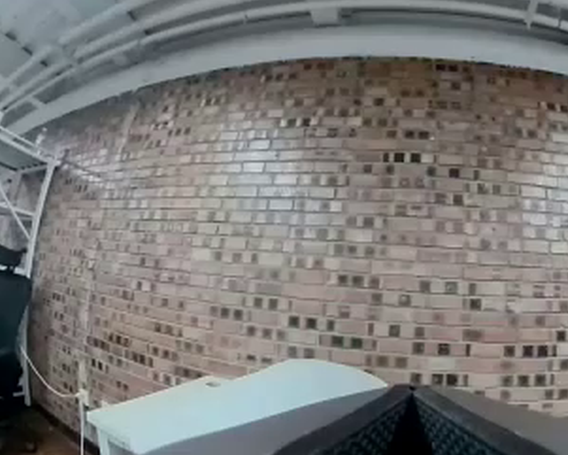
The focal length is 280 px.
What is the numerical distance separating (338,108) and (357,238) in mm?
648

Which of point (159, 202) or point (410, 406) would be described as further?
point (159, 202)

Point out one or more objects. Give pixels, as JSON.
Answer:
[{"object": "table", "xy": [236, 397]}]

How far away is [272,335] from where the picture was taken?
1.166 metres

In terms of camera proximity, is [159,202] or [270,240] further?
[159,202]

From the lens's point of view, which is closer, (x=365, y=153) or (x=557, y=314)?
(x=557, y=314)

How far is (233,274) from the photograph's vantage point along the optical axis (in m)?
1.307

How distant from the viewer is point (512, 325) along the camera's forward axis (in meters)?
0.773

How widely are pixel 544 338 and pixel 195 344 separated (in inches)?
58.60

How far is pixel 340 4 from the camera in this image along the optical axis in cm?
122.3

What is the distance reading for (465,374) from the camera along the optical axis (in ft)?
2.656

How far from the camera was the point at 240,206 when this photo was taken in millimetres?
1380

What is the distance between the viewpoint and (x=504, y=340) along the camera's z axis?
0.773 meters

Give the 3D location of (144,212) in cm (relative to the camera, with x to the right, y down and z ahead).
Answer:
(-76.3, -8.6, 163.5)

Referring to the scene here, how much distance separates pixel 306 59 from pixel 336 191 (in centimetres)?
82.3

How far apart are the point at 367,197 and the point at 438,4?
100.7cm

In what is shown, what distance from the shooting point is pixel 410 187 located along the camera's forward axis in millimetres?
1079

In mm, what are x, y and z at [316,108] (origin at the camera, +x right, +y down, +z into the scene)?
(128, -577, 1367)
